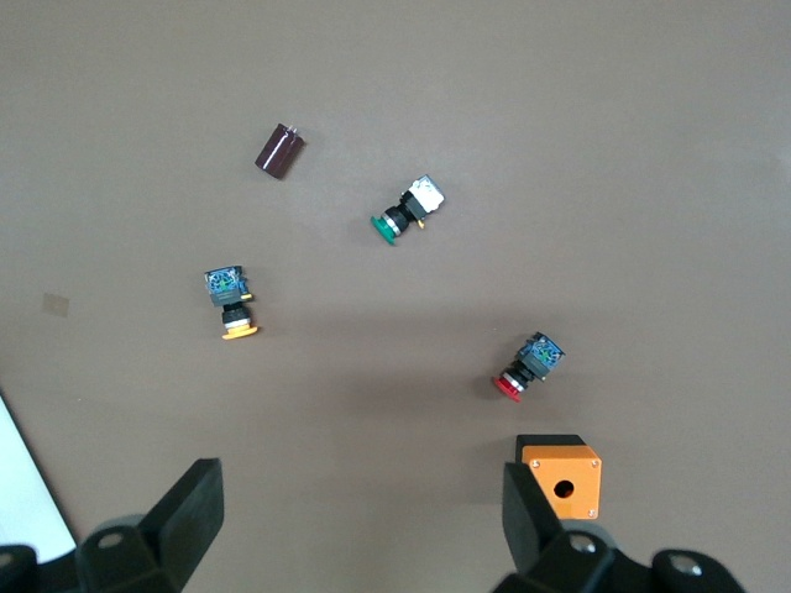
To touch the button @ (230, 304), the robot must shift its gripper 171 mm to the left, 11 mm up and 369 mm forward.
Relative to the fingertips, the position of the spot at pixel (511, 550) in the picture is lower.
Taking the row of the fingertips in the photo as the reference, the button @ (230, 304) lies above it.
